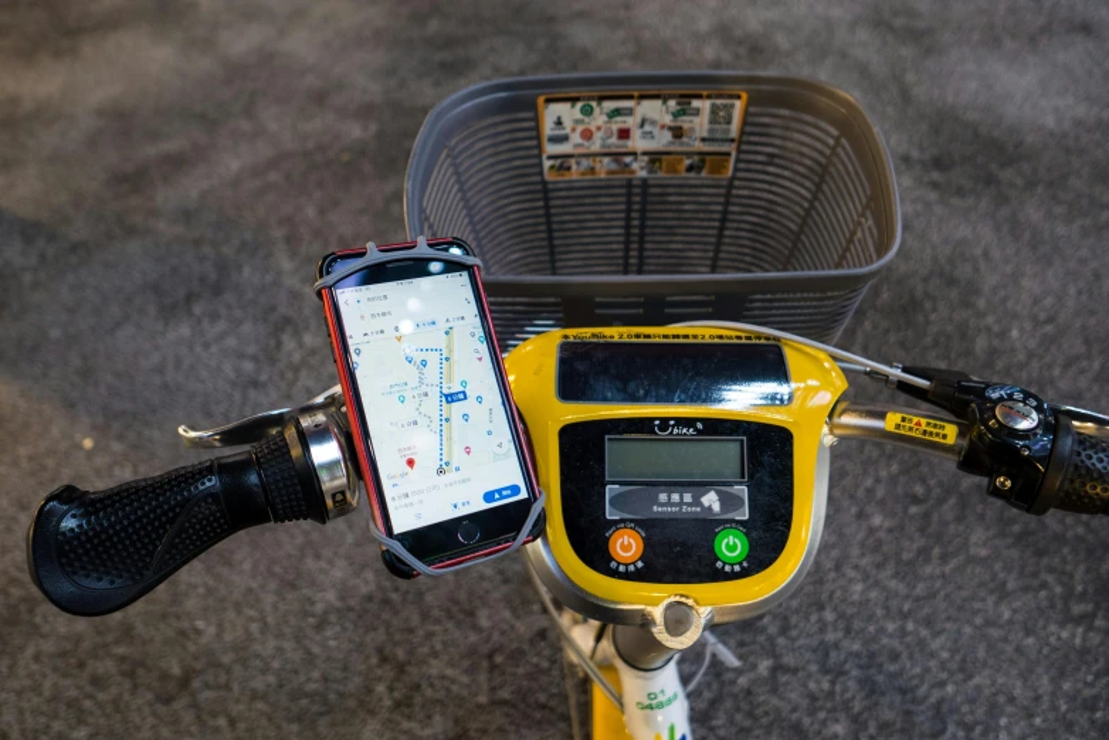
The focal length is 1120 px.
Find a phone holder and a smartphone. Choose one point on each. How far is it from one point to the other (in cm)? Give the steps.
Phone holder: at (438, 257), depth ≈ 54.7 cm
Smartphone: at (428, 407), depth ≈ 53.0 cm
Difference across the image ≈ 7.3 cm
Depth difference = 54.7 − 53.0 = 1.7 cm
Straight-line distance = √(difference across the image² + depth difference²) = √(7.3² + 1.7²) = 7.5 cm
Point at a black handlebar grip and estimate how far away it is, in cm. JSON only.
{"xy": [160, 523], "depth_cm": 48.6}
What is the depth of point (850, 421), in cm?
56.3
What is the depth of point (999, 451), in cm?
51.7
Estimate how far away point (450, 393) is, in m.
0.54
